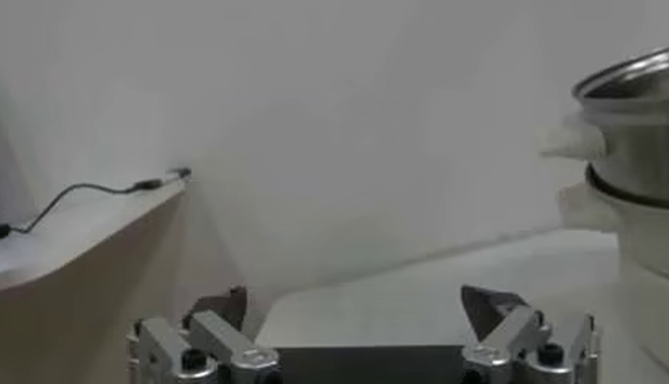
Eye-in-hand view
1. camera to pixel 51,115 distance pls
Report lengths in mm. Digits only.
783
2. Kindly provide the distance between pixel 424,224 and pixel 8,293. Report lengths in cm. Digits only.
67.3
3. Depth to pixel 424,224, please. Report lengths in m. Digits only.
0.763
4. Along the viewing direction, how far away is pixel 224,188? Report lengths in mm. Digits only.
781
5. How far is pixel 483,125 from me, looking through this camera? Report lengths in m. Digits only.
0.716
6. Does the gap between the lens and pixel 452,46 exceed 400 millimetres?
yep
